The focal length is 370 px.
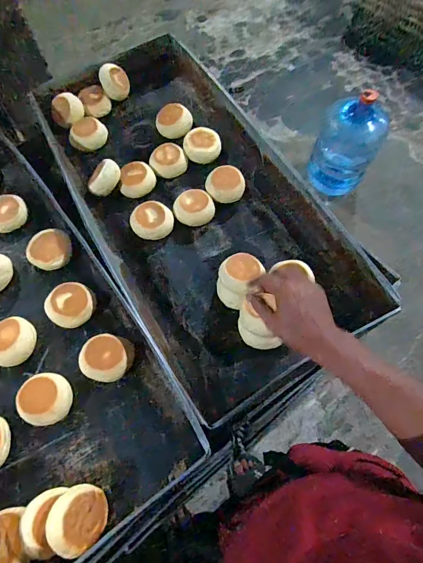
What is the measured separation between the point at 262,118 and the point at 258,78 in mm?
205

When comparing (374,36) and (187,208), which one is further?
(374,36)

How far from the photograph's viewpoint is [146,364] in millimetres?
611

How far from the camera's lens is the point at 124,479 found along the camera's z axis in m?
0.543

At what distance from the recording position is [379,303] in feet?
1.938

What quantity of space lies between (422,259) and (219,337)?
1.271 m

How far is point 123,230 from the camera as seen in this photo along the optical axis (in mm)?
714

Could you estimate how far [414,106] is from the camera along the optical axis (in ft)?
6.376

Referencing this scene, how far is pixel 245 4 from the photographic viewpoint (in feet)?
7.006

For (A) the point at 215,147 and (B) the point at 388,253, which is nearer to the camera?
(A) the point at 215,147

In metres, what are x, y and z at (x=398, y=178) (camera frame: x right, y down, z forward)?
(0.818, -0.453, 1.607)

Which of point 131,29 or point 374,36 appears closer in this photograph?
point 374,36

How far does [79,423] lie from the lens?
0.581 m

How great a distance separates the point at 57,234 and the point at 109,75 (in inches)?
16.63

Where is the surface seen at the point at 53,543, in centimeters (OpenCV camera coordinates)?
(-19.7, 32.7, 45.7)

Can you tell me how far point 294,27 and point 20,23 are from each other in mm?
1873

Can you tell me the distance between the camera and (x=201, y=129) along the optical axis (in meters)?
0.779

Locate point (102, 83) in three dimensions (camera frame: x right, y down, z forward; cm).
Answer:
(-25.0, -45.3, 84.0)

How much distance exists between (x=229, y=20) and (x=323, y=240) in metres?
2.134

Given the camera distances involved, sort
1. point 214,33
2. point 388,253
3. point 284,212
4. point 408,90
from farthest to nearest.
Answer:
1. point 214,33
2. point 408,90
3. point 388,253
4. point 284,212

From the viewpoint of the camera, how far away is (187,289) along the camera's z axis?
26.32 inches

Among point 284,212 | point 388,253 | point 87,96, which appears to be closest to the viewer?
point 284,212

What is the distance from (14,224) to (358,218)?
1.453 m
